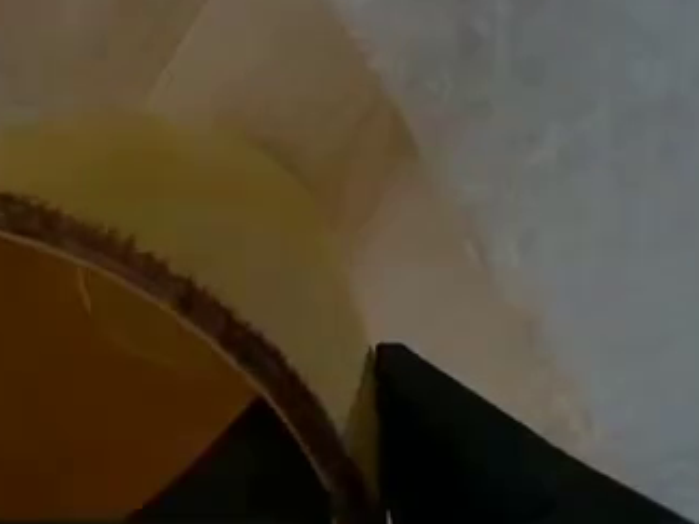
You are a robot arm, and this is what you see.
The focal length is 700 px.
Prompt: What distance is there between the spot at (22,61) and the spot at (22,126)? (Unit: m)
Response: About 0.015 m.

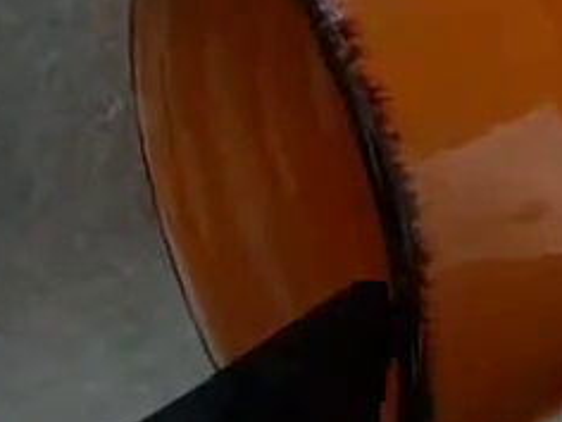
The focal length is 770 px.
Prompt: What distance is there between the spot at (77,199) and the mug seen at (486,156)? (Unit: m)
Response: About 0.087 m.

